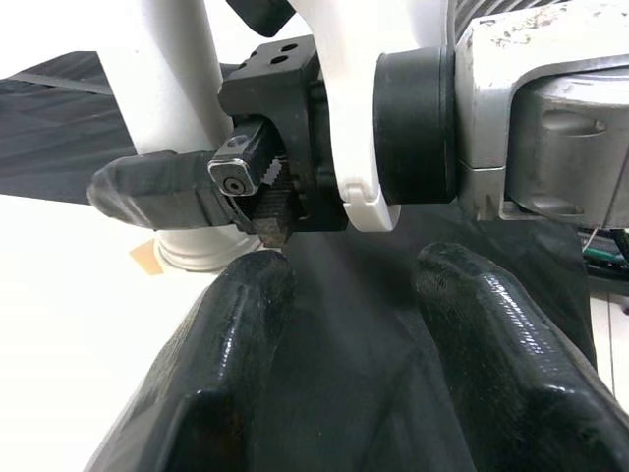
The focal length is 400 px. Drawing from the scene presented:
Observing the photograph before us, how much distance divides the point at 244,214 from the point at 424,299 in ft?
0.177

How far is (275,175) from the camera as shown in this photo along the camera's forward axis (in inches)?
4.54

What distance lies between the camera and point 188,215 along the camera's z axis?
0.125 m

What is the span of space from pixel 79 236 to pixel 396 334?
0.173m

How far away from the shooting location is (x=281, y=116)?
0.100 m

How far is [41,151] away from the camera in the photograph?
0.940 feet

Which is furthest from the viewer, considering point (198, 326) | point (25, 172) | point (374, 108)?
point (25, 172)

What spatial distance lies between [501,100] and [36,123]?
1.216 ft

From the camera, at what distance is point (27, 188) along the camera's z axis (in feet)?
0.827

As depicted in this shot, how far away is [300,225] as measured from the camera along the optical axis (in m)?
0.118

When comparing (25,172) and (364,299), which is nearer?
(364,299)

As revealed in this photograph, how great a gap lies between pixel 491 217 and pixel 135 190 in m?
0.104

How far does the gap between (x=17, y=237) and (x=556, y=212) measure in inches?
9.92

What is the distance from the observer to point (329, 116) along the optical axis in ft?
0.303

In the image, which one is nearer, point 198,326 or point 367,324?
point 198,326

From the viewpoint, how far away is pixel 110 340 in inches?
6.33

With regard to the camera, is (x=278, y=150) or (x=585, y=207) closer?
(x=585, y=207)

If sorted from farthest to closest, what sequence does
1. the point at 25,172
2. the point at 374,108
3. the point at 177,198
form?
1. the point at 25,172
2. the point at 177,198
3. the point at 374,108

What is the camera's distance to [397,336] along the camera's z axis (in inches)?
6.41

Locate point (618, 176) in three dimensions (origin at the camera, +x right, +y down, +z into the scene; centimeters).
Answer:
(5.8, -1.1, 7.6)

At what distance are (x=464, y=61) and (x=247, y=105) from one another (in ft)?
0.176

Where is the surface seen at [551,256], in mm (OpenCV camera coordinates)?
(114, 10, 191)

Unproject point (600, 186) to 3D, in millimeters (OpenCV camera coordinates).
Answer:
(57, -10, 78)
